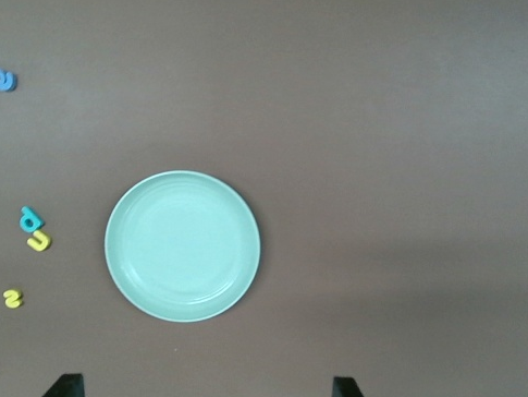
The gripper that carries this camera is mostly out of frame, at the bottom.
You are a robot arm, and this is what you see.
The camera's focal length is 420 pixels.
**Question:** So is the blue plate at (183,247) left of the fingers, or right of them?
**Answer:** left

